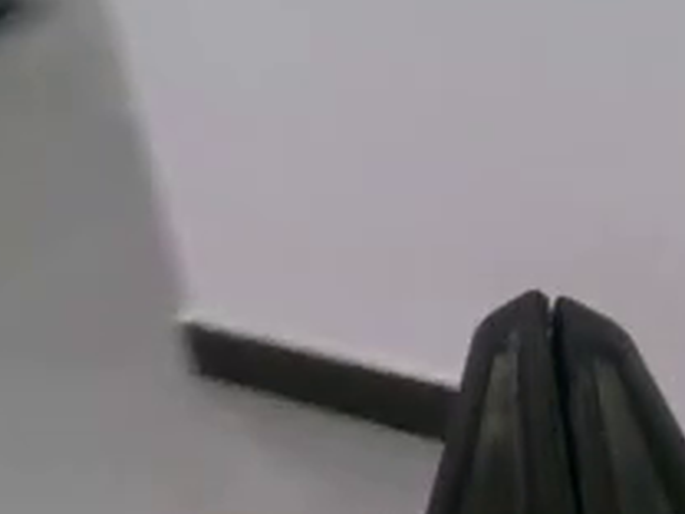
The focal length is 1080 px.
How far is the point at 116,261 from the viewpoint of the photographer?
106.5cm

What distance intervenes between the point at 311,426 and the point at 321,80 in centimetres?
26.6

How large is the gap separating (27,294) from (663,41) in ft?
2.243

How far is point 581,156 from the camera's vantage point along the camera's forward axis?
628 millimetres

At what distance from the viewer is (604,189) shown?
2.066 feet

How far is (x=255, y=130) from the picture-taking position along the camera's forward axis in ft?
2.483

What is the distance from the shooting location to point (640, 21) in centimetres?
57.3

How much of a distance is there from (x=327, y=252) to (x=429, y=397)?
128 mm

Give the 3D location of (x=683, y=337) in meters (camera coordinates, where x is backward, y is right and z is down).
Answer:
(-0.646, 0.211, 0.049)

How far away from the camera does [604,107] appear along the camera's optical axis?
60.6cm

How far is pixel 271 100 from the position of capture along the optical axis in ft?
2.417

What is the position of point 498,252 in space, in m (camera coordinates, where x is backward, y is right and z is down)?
(-0.693, 0.102, -0.003)

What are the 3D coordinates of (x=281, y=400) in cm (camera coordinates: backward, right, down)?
(-85.5, -4.7, 11.5)

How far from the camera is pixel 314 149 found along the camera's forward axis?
737 mm

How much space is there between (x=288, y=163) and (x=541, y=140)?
7.61 inches

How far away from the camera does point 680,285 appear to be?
630mm
